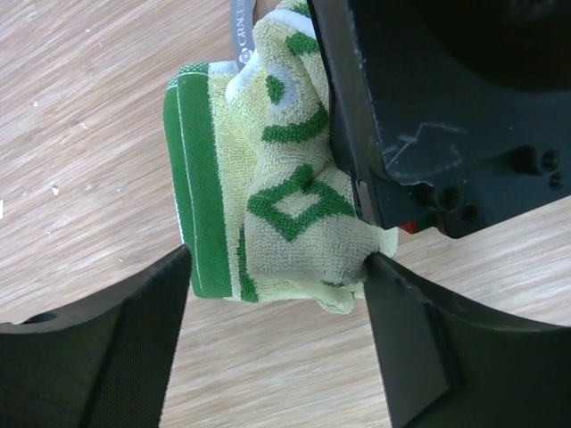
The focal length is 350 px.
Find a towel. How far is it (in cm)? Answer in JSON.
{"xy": [272, 231], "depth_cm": 14.3}
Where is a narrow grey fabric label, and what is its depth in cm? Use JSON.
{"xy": [238, 37], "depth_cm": 18.1}
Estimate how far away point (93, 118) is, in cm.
20.7
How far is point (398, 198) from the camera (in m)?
0.063
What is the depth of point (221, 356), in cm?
20.4
